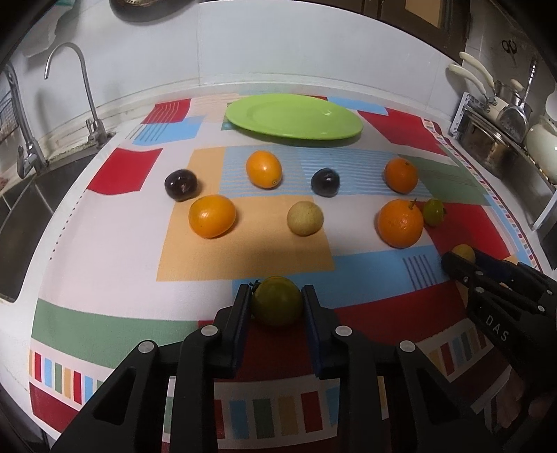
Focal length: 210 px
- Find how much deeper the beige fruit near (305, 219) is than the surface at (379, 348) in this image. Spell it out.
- nine centimetres
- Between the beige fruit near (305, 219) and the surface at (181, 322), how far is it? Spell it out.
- eleven centimetres
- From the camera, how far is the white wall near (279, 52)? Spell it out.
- thirty-two centimetres
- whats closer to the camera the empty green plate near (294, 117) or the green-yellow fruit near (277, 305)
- the green-yellow fruit
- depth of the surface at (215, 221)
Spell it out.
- fourteen centimetres
